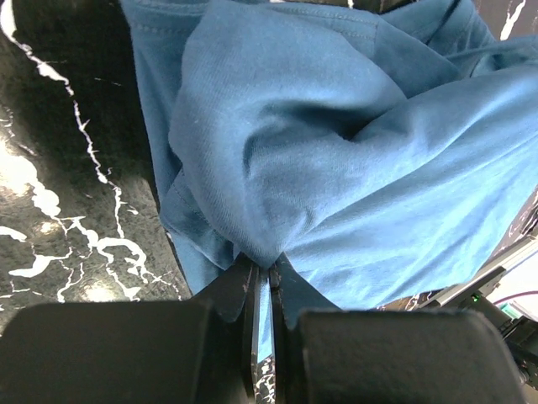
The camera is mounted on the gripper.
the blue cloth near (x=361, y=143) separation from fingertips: 6.1 cm.
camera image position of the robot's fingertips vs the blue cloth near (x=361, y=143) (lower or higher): Lower.
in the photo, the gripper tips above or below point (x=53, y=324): Above.
